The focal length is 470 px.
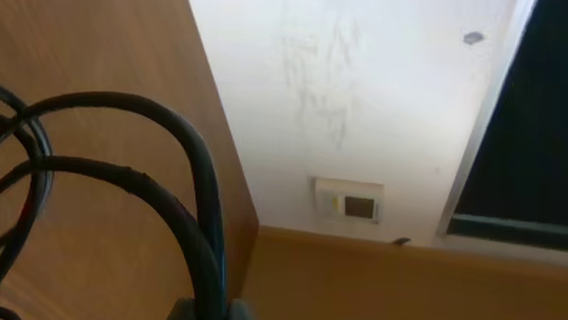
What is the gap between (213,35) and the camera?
0.617m

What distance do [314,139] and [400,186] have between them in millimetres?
184

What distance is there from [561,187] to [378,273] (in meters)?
0.363

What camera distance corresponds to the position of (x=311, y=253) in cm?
104.0

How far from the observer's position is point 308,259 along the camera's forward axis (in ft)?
3.382

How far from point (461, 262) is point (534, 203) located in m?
0.195

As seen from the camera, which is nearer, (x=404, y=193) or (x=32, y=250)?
(x=32, y=250)

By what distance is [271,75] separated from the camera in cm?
66.2

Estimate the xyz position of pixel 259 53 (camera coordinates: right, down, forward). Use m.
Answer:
(-0.036, -0.145, 0.634)

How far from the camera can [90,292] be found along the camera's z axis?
1.402 ft

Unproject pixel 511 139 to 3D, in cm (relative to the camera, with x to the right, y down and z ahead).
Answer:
(33.4, -3.1, 73.9)

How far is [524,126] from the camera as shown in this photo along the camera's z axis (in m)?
0.711

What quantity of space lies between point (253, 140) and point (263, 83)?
150mm

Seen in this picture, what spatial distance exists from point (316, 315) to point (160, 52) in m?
0.650

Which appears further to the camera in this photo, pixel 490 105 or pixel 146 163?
pixel 490 105

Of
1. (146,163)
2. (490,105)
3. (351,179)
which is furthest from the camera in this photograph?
(351,179)

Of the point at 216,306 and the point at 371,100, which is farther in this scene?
the point at 371,100

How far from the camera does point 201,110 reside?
660 millimetres

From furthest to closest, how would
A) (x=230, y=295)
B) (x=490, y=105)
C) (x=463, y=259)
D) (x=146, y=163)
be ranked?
(x=463, y=259)
(x=230, y=295)
(x=490, y=105)
(x=146, y=163)

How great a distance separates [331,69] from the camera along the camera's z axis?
0.634m

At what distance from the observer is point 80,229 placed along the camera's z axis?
0.401 metres

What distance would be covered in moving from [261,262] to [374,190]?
0.329 meters

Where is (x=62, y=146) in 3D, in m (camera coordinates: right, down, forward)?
(-0.185, -0.011, 0.365)
